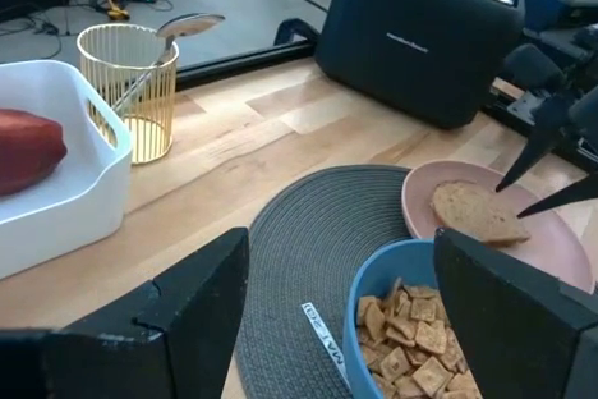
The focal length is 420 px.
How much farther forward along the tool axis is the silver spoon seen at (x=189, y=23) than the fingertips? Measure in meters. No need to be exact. 0.22 meters.
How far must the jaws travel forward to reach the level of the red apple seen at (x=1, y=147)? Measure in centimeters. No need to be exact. 18 centimeters.
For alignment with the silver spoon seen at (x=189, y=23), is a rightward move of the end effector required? No.
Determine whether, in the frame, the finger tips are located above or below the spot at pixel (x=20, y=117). Below.
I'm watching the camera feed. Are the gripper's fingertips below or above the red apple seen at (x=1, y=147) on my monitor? Below.
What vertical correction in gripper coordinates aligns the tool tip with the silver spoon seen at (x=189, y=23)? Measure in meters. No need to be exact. 0.05 meters up.
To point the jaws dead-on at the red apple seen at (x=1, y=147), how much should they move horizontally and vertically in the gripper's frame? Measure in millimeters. 223 millimeters to the left, then 26 millimeters down.
